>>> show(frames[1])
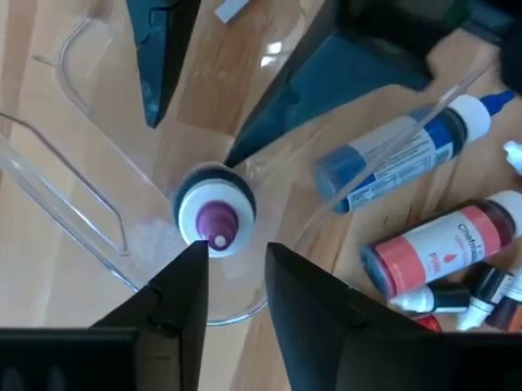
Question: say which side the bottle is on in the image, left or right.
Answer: right

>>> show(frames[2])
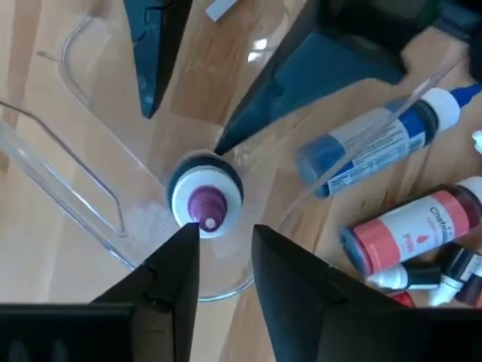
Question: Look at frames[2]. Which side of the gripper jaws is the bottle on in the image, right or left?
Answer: right

